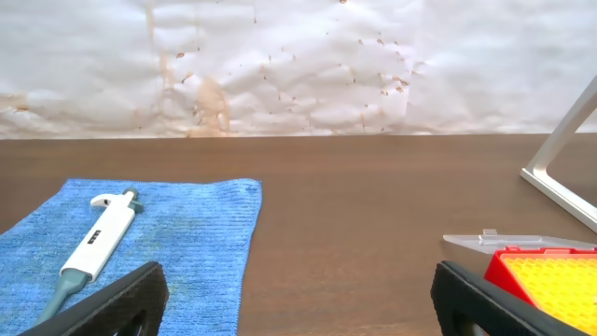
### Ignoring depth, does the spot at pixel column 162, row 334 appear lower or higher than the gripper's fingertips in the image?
The spot at pixel column 162, row 334 is lower in the image.

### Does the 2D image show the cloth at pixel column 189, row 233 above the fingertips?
Yes.

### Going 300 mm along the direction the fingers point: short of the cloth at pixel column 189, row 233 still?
no

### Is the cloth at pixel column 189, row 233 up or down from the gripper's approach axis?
In the tool frame, the vertical direction toward the cloth at pixel column 189, row 233 is down.

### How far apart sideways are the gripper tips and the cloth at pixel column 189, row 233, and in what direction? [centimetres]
Laterally, the cloth at pixel column 189, row 233 lies away from the gripper tips by 13.6 cm left.

